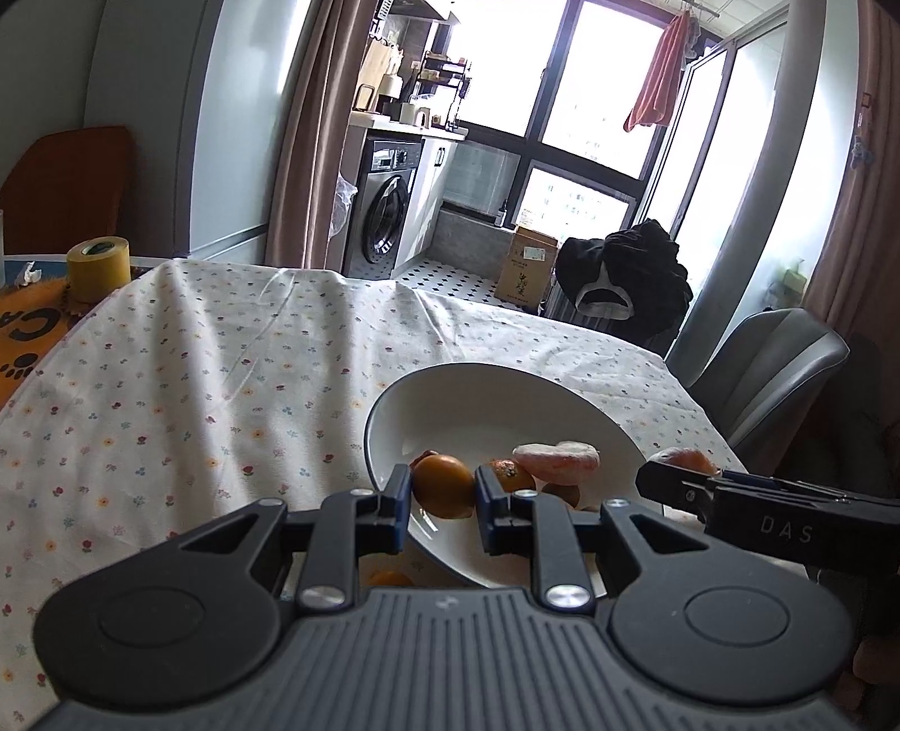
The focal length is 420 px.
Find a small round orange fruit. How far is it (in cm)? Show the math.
Position in the image: (442, 481)
Edges: (443, 455), (443, 518)
Apparent size = 518 - 455 = 63 px
Physical size ≈ 2.2 cm
Depth = focal length * physical size / apparent size = 420 * 2.2 / 63 = 14.7 cm
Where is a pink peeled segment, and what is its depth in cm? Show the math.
Position in the image: (567, 463)
Edges: (556, 445), (556, 483)
Apparent size = 483 - 445 = 38 px
Physical size ≈ 2.3 cm
Depth = focal length * physical size / apparent size = 420 * 2.3 / 38 = 25.4 cm
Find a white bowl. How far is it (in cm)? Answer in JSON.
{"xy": [473, 412], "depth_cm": 31.7}
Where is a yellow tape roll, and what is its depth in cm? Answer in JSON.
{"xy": [98, 265], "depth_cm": 31.0}
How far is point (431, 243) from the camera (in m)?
2.826
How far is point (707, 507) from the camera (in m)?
0.133
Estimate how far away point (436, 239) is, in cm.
279.7
